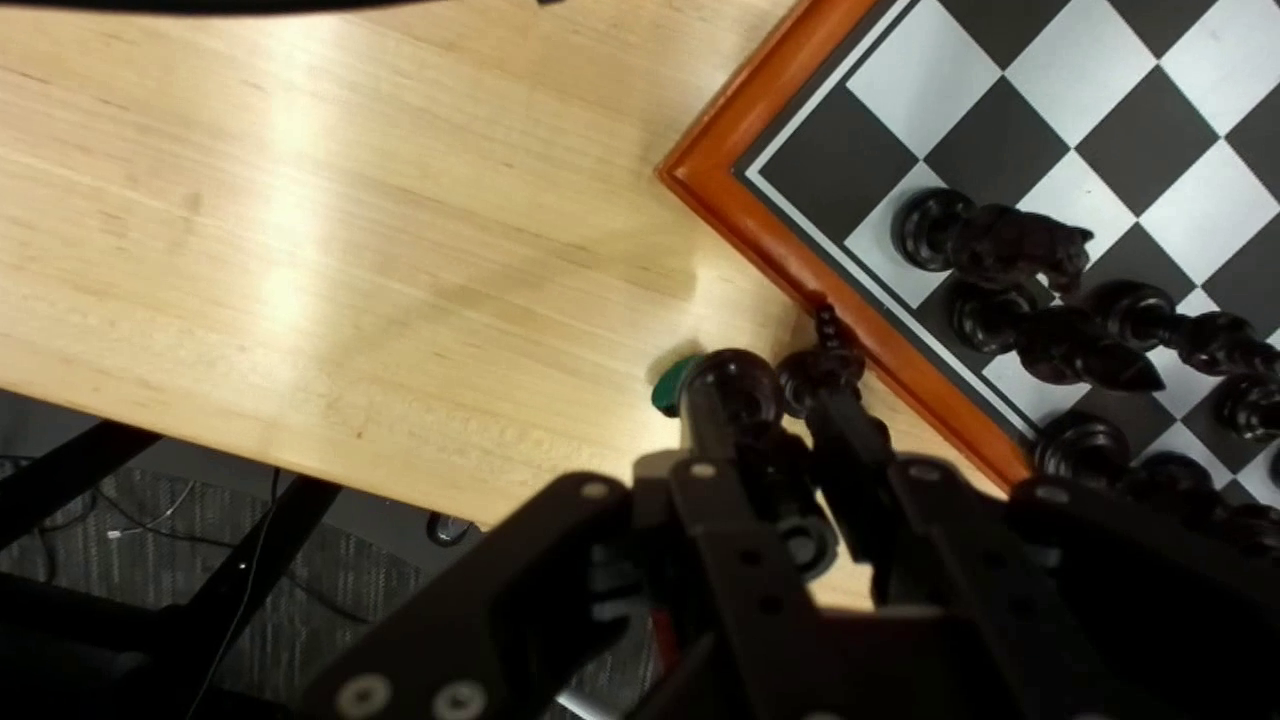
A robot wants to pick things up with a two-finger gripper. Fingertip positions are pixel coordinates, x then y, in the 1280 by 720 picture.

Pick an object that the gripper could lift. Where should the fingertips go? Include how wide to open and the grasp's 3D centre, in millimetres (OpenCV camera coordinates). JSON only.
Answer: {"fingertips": [[919, 250], [1096, 249]], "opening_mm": 53, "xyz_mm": [108, -33, 216]}

